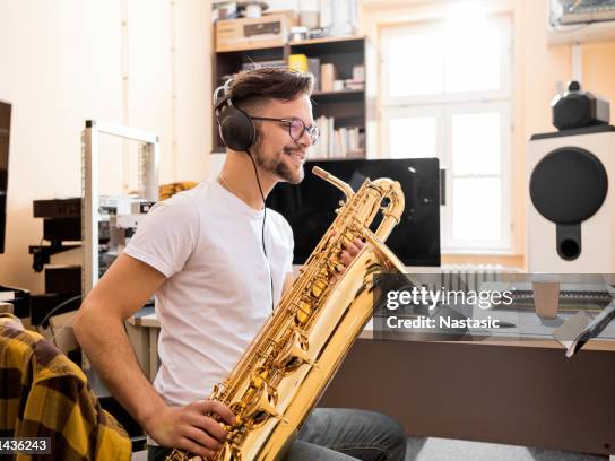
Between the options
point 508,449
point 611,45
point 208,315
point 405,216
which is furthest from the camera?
point 611,45

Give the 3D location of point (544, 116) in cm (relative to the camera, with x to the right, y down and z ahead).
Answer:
(182, -87, 444)

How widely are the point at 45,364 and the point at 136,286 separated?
428 mm

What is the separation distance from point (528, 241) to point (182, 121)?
279 cm

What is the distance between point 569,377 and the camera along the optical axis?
2.19 meters

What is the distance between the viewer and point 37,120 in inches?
115

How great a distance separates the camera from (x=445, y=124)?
4884 mm

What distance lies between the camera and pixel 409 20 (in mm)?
4913

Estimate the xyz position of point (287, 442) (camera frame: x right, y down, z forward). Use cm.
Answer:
(-4, 41, 113)

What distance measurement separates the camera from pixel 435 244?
6.94 ft

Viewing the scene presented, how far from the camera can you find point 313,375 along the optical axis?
1178 mm

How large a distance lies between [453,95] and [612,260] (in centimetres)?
298

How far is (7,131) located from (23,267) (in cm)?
79

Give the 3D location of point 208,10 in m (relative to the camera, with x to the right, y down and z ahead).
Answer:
(-0.80, -1.78, 4.71)

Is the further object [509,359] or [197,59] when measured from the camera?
[197,59]

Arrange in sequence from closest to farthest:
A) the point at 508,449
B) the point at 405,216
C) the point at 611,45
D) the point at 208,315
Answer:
the point at 208,315, the point at 405,216, the point at 508,449, the point at 611,45

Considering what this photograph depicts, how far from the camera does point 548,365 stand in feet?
7.26

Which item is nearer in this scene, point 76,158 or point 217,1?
point 76,158

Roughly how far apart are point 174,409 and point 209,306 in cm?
25

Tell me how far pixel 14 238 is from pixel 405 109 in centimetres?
335

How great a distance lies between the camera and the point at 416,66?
5.00m

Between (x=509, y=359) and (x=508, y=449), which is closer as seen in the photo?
(x=509, y=359)

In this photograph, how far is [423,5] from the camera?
4.81 meters
